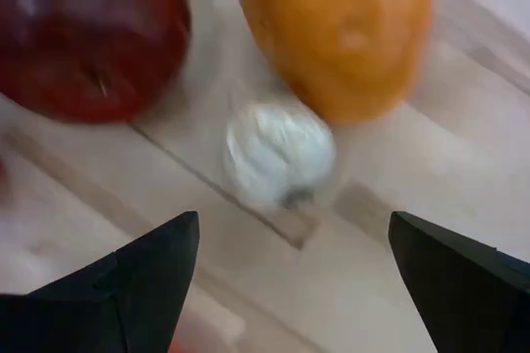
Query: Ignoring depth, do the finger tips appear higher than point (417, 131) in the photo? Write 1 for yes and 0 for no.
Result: 0
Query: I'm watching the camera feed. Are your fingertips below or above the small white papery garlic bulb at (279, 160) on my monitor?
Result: below
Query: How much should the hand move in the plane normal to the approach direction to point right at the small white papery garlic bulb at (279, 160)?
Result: left by 0.8 centimeters, up by 2.1 centimeters
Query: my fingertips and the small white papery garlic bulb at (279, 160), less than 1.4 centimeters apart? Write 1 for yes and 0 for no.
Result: 0
